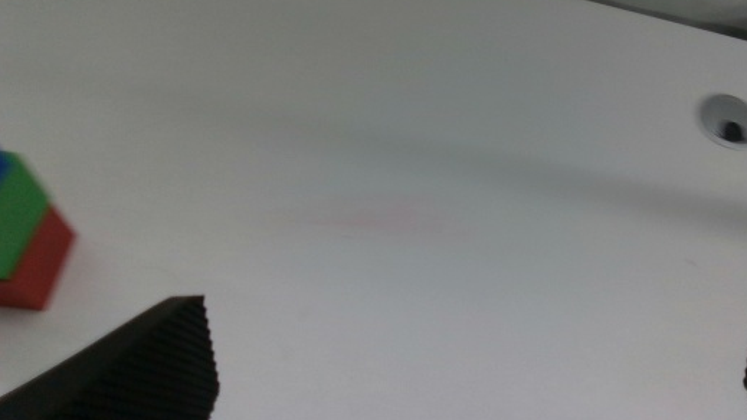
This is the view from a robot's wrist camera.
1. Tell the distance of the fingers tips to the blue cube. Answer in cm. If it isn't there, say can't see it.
30.5 cm
